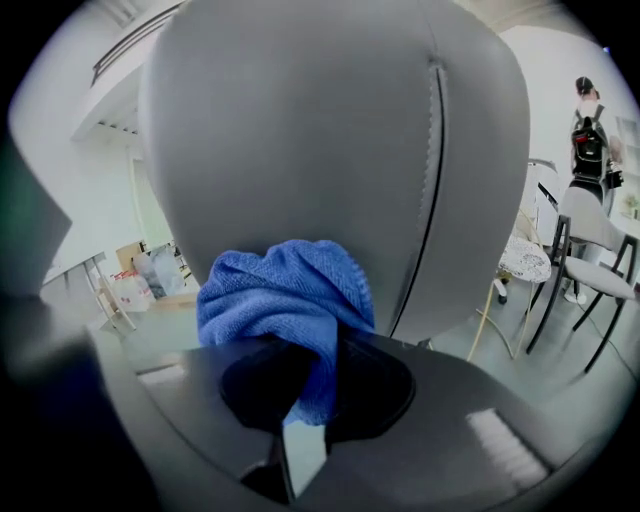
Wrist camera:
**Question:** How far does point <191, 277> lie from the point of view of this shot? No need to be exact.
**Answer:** Close to 8ft.

